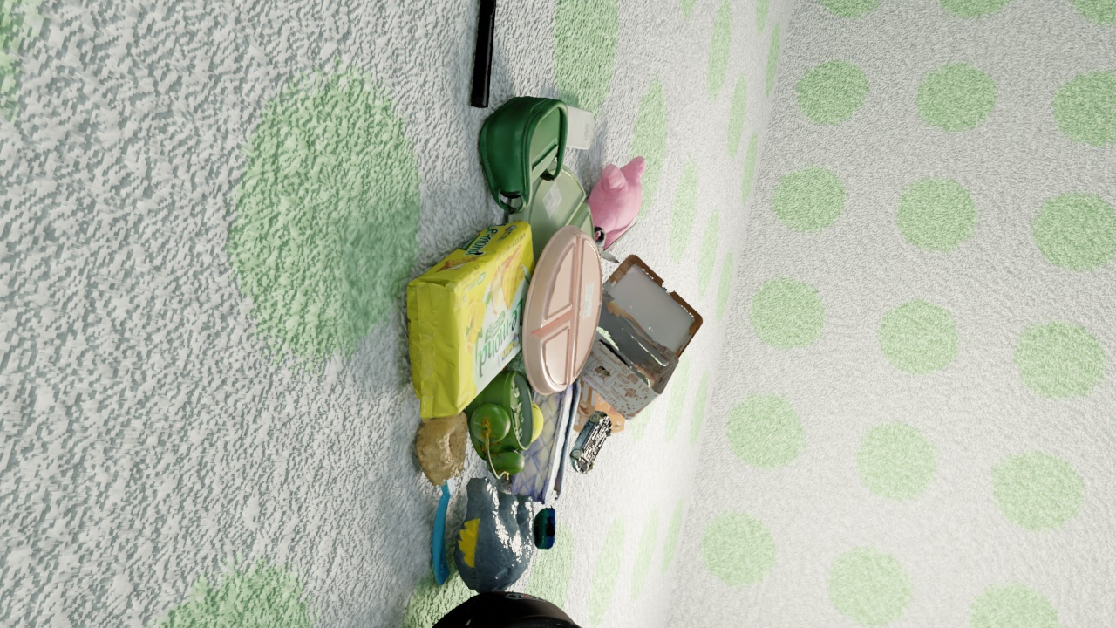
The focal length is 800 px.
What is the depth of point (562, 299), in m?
1.051
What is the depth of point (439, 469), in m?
0.940
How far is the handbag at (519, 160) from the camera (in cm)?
97.1
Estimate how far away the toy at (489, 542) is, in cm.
106.1
